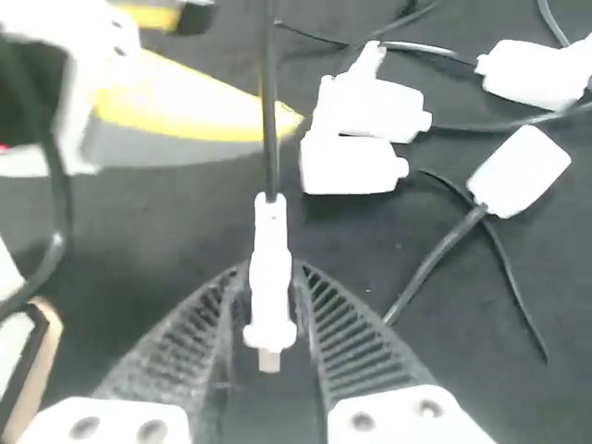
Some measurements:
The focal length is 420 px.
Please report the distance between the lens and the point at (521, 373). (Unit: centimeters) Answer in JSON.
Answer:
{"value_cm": 21.2}
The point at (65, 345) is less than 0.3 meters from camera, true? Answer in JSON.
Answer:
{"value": true}
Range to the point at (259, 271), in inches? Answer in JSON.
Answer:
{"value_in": 4.5}
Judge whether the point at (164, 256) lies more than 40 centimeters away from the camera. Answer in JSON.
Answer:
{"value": false}
